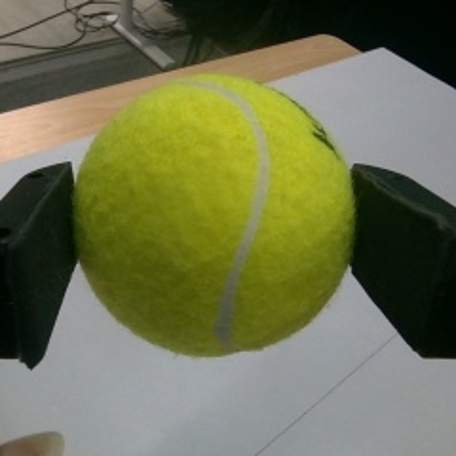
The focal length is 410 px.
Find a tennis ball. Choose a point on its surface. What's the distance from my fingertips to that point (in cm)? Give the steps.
Where the fingertips would meet: pixel (202, 210), depth ≈ 10.8 cm
Tennis ball: pixel (213, 204), depth ≈ 6.7 cm
Ahead = object depth - fingertip depth = 6.7 - 10.8 = -4.1 cm
Right of the fingertips ≈ 0.0 cm
Down from the fingertips ≈ 0.1 cm
Straight-line distance = √(ahead² + right² + down²) = √((-4.1)² + 0.0² + 0.1²) = 4.1 cm
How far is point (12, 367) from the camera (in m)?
0.251
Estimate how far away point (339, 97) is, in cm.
51.1
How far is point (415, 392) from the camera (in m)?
0.270
